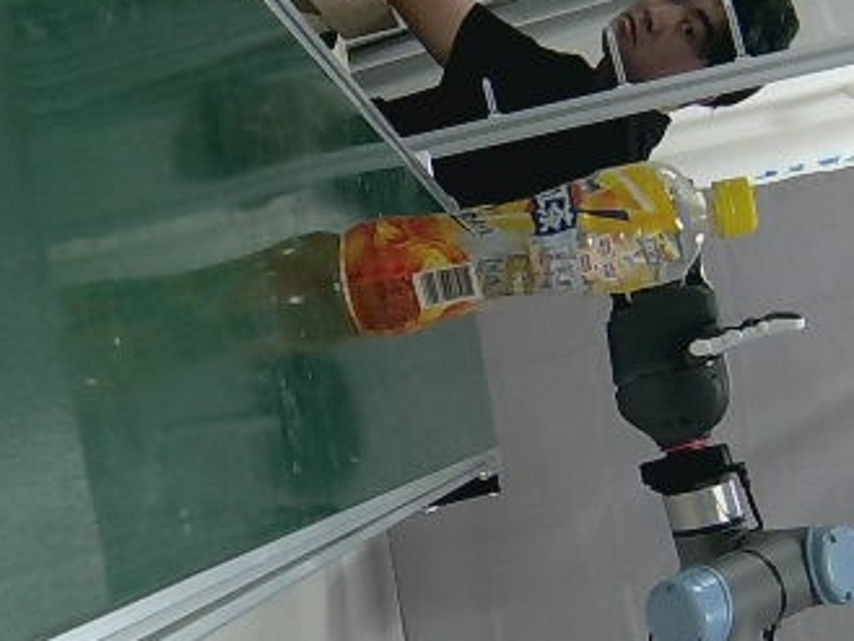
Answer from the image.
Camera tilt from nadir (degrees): 82
